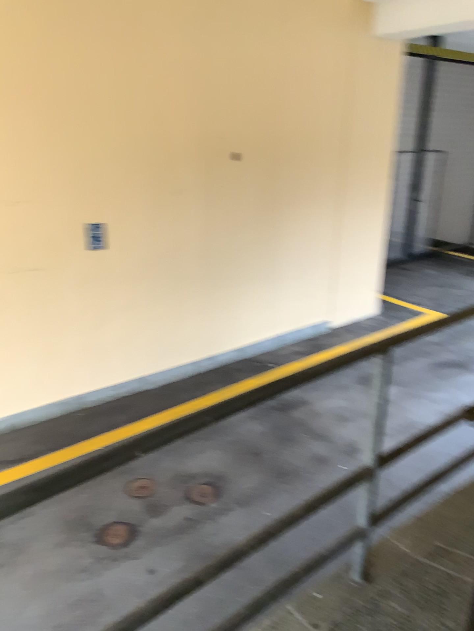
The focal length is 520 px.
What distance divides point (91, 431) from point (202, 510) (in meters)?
1.41

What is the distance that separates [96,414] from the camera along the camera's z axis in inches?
182

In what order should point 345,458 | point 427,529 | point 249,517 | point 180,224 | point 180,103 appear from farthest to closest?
point 180,224 > point 180,103 > point 345,458 > point 249,517 > point 427,529

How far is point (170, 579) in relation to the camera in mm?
3010

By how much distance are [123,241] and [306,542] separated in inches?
112

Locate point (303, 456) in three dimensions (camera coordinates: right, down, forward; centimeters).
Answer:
(53, 116, 412)

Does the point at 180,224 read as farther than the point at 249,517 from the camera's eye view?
Yes

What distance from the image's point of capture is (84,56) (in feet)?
13.1

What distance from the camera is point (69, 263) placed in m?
4.36

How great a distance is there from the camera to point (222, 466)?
13.0 ft

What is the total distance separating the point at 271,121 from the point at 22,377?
3.24m

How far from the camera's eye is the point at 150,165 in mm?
4516

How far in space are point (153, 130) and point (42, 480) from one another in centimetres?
397

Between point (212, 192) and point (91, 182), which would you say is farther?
point (212, 192)

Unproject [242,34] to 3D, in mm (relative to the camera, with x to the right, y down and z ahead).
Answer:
(53, -2460, 4684)

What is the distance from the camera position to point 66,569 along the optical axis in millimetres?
3051

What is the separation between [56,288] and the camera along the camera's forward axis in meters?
4.36

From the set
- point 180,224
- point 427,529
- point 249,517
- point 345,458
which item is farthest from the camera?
point 180,224

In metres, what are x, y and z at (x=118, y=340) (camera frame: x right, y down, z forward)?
(-1.08, 0.29, 4.80)

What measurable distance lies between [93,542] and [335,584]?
1919 millimetres

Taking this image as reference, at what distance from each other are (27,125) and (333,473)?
344 cm

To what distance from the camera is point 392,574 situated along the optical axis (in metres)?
1.93
